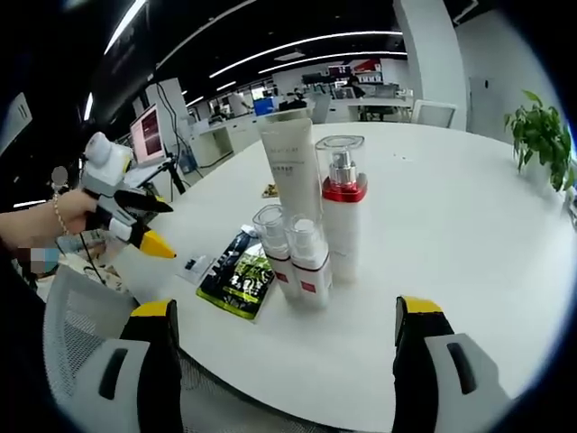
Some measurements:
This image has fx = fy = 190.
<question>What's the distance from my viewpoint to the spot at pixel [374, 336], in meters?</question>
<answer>0.157 m</answer>
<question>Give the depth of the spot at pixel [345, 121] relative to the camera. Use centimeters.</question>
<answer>206.2 cm</answer>
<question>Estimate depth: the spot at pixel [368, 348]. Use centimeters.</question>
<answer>14.8 cm</answer>
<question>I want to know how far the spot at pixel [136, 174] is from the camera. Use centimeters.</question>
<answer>64.0 cm</answer>
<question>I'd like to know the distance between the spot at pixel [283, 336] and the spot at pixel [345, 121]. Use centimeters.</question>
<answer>241.1 cm</answer>
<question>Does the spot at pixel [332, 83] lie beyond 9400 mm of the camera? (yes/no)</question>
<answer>no</answer>
